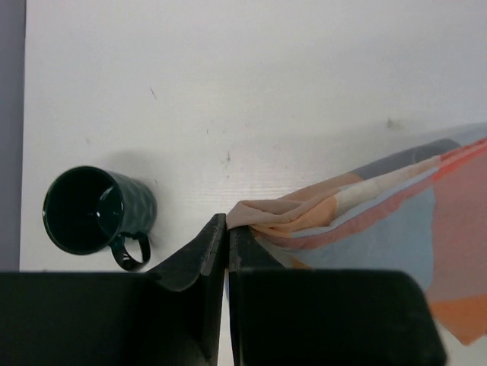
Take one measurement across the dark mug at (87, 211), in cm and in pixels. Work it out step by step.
Actual size ≈ 11.1 cm
Edges: (45, 198), (149, 230)
Apparent size = √((149 − 45)² + (230 − 198)²) = 109 px
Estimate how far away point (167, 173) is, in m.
0.370
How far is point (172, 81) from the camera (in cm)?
38.2
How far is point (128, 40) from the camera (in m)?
0.399
